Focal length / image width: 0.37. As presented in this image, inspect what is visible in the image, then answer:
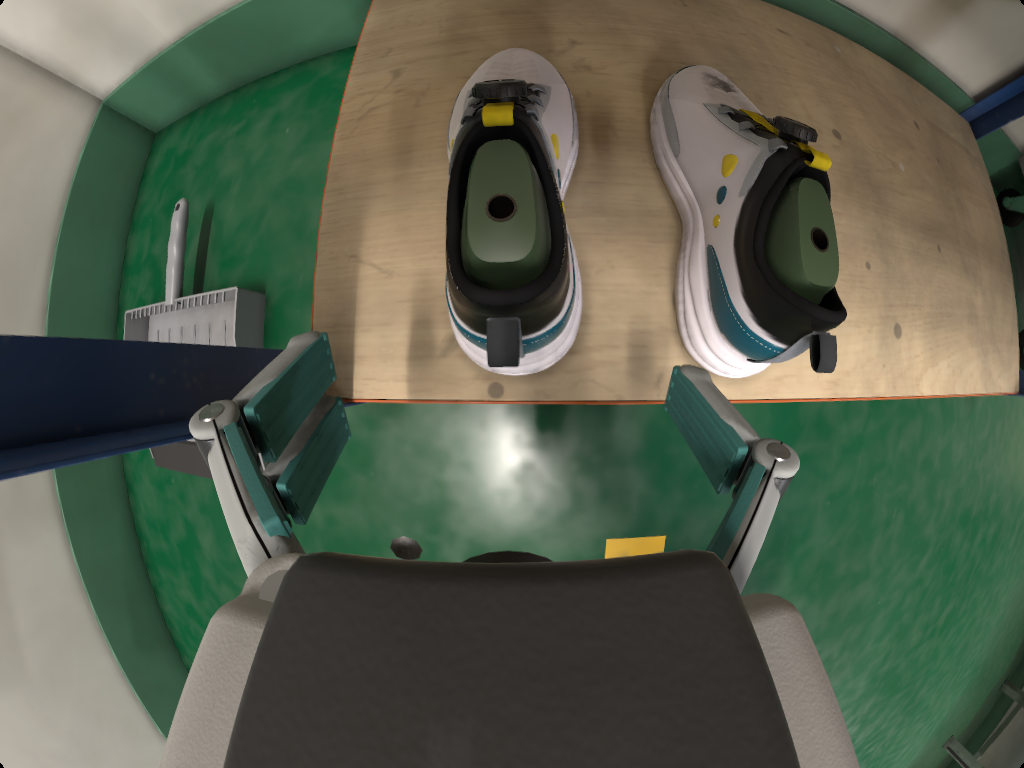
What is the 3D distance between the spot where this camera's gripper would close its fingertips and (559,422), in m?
0.21

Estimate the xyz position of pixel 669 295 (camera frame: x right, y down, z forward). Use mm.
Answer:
(101, -57, 228)

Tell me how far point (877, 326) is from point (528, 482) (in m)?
0.35

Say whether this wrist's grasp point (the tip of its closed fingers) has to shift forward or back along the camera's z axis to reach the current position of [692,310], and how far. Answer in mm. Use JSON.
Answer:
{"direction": "forward", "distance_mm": 70}

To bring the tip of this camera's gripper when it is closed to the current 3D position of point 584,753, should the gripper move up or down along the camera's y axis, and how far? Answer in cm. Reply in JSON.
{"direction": "down", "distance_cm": 1.6}

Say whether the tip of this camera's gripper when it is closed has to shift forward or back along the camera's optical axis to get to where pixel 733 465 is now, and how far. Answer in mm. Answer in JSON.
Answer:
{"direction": "back", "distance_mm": 42}

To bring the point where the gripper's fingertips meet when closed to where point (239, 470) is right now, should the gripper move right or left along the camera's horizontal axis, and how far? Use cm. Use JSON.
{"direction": "left", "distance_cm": 5.1}

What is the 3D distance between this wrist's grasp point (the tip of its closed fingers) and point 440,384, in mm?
115

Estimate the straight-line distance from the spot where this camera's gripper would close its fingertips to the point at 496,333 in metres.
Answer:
0.02

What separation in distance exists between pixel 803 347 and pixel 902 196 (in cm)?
31.2

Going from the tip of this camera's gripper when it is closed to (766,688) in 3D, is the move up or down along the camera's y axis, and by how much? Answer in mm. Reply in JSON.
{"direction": "down", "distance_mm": 16}

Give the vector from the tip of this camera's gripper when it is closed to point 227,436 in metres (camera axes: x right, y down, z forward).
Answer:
(-0.061, 0.011, -0.064)

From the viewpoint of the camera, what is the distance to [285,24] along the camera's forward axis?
0.26 meters

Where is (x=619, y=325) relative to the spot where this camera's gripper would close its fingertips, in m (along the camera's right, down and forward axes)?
(0.070, -0.037, 0.099)

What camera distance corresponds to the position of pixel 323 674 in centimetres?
1.4

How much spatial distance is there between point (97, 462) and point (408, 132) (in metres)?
0.64

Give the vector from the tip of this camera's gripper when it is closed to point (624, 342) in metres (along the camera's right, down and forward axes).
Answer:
(0.073, -0.027, 0.099)

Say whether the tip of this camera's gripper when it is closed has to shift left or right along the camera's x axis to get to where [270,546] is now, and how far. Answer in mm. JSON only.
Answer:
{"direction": "left", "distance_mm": 37}

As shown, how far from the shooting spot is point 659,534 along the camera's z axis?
1.095ft

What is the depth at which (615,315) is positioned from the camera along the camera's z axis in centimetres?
23.1
